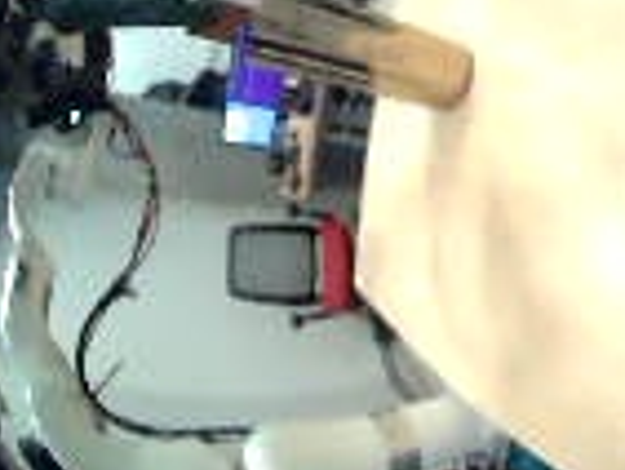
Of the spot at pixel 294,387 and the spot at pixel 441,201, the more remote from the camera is the spot at pixel 294,387.
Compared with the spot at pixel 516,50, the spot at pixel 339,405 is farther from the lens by 168 centimetres.
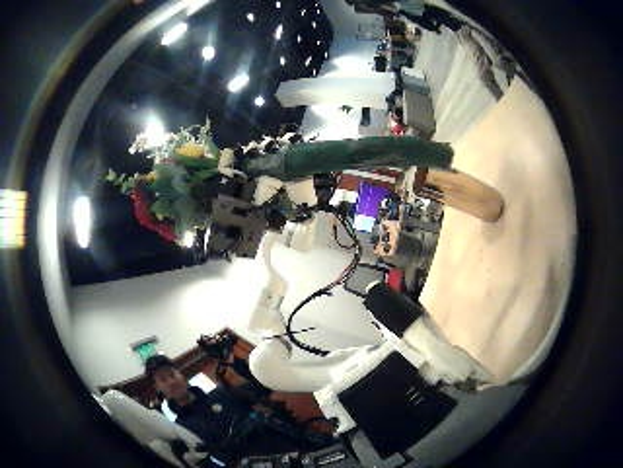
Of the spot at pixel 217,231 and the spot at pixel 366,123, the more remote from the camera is the spot at pixel 366,123.
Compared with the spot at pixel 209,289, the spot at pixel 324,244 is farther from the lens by 71 centimetres.
